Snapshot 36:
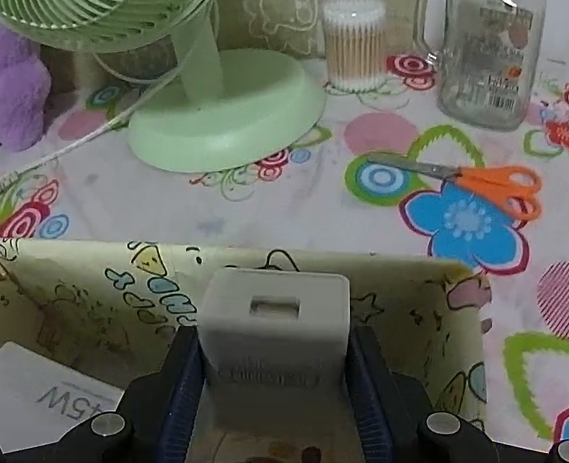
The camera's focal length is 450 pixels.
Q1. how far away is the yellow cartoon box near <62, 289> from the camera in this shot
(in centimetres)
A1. 16.9 cm.

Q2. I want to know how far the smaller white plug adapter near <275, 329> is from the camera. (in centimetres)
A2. 10.8 cm.

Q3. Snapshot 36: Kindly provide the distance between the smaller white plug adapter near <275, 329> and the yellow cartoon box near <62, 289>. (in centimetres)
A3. 11.0 cm.

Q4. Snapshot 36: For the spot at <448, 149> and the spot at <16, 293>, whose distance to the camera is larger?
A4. The spot at <448, 149>.

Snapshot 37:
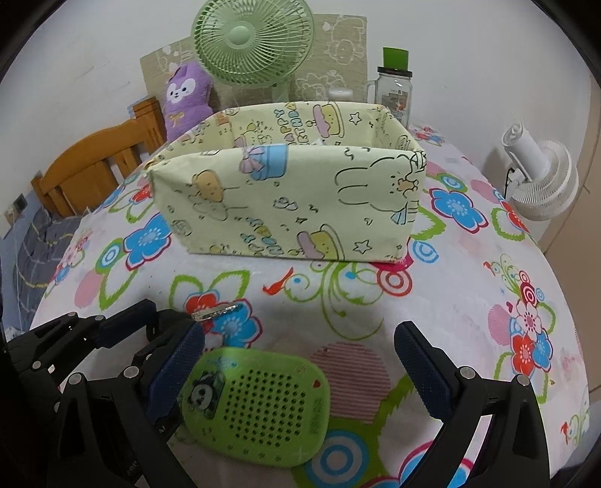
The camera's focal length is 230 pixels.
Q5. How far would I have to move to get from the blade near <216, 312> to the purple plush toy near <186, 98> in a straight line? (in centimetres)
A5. 50.8 cm.

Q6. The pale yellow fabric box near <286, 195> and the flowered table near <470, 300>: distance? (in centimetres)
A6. 16.8 cm.

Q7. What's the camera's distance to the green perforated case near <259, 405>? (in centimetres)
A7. 11.4 cm.

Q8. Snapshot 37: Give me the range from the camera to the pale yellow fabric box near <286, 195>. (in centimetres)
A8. 14.0 cm.

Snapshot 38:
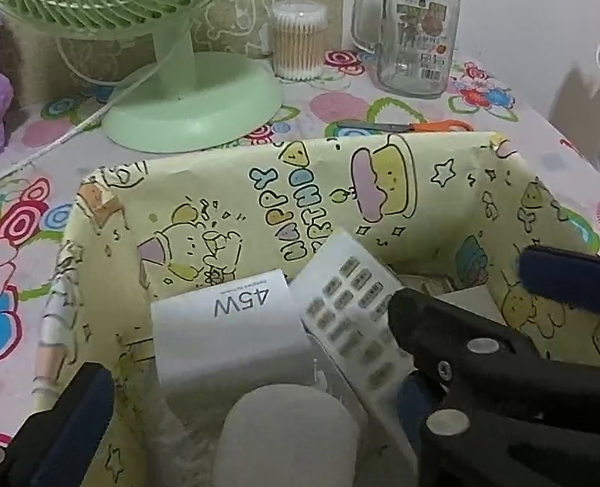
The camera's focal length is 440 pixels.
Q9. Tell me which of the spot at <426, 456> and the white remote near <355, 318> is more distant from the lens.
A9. The white remote near <355, 318>.

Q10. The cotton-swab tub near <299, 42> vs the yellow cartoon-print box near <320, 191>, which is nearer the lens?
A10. The yellow cartoon-print box.

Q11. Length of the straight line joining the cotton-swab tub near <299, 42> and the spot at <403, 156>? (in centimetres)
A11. 27.7 cm.

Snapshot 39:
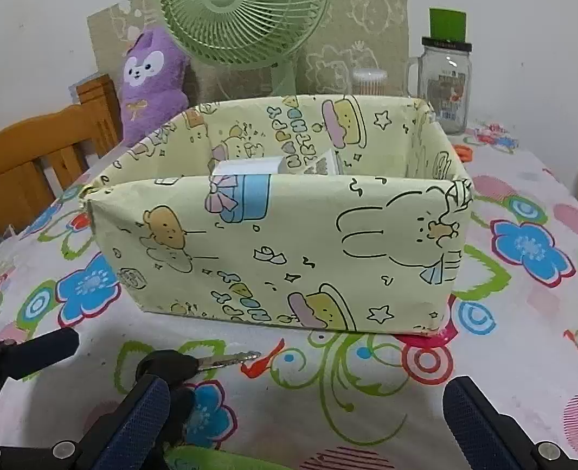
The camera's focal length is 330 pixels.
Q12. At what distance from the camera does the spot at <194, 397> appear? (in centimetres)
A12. 14.9 cm.

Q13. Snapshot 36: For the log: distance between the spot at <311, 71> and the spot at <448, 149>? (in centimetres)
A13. 16.7 cm.

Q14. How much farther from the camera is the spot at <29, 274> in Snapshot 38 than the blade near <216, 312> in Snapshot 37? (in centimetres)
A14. 8.9 cm.

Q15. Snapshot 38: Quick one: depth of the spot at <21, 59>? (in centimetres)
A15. 38.8 cm.

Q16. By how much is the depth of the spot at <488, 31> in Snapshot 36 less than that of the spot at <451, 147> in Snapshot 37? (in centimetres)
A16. 9.5 cm.

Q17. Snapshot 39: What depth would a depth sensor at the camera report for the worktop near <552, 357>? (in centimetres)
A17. 14.6 cm.

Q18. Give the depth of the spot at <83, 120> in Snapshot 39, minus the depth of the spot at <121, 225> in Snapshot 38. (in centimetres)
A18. 40.9 cm.

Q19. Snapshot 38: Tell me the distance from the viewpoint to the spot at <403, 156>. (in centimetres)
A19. 19.1 cm.

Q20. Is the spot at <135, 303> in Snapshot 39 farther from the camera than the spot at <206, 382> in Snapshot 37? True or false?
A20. True.

